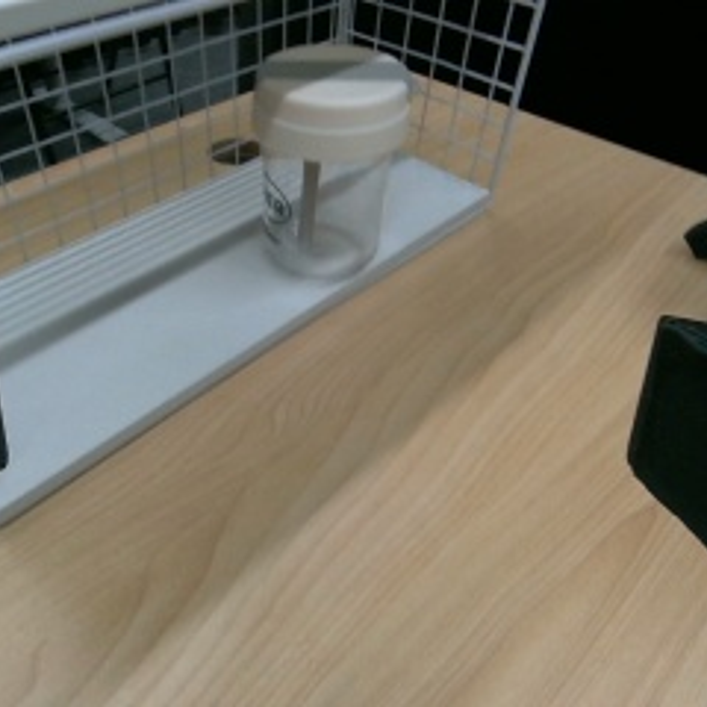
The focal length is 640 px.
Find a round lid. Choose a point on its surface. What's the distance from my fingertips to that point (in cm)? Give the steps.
Where the fingertips would meet: at (328, 365), depth: about 11.2 cm
Round lid: at (334, 86), depth: about 31.1 cm
Forward = object depth - fingertip depth = 31.1 - 11.2 = 19.9 cm
Right of the fingertips: about 2.1 cm
Down from the fingertips: about -13.2 cm
Straight-line distance = sqrt(forward^2 + right^2 + down^2) = sqrt(19.9^2 + 2.1^2 + (-13.2)^2) = 24.0 cm
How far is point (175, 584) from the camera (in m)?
0.269
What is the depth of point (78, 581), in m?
0.270
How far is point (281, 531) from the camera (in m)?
0.287
